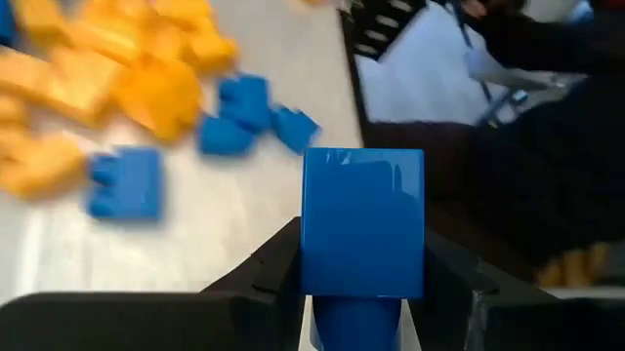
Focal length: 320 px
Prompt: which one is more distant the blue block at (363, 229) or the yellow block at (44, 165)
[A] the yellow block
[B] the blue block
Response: A

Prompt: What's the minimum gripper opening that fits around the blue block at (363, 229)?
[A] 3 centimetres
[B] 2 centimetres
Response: A

